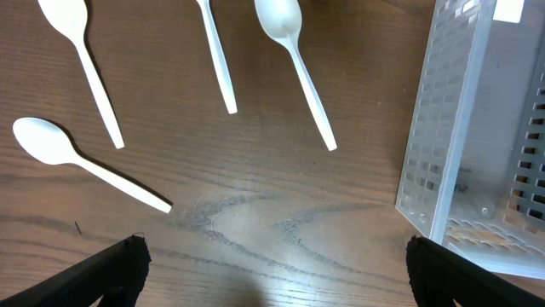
The z-distance from the camera to the spot at (402, 122) is 10.5 inches.
The spot at (457, 94) has a depth from the camera of 7.2 inches.
From the look of it, the spot at (373, 123) is 10.5 inches from the camera.
In this image, the depth of the spot at (79, 123) is roughly 10.3 inches.
